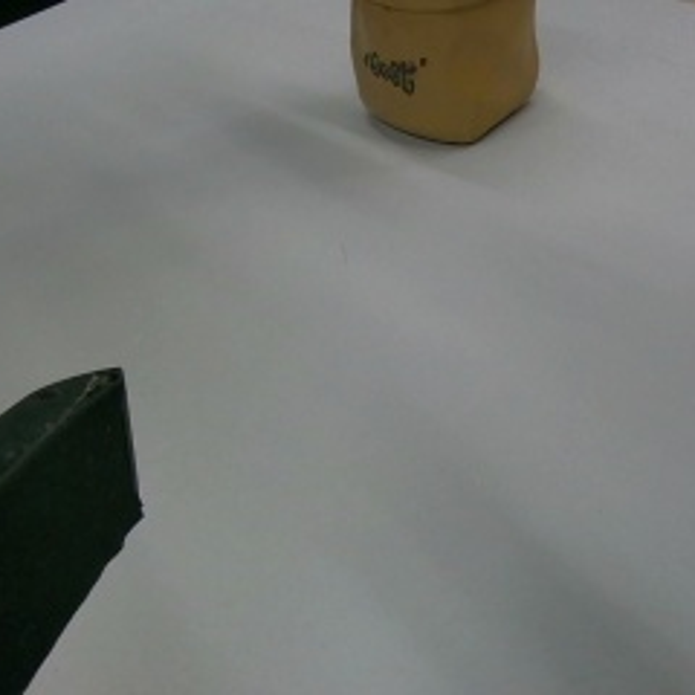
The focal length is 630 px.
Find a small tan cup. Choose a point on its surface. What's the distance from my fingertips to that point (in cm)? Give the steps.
Where the fingertips would meet: at (430, 383), depth: about 11.2 cm
Small tan cup: at (444, 50), depth: about 24.7 cm
Forward = object depth - fingertip depth = 24.7 - 11.2 = 13.5 cm
Right of the fingertips: about 1.6 cm
Down from the fingertips: about -12.3 cm
Total distance = sqrt(forward^2 + right^2 + down^2) = sqrt(13.5^2 + 1.6^2 + (-12.3)^2) = 18.3 cm
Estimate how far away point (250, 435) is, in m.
0.193
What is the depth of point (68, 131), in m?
0.359
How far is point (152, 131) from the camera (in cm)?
34.0
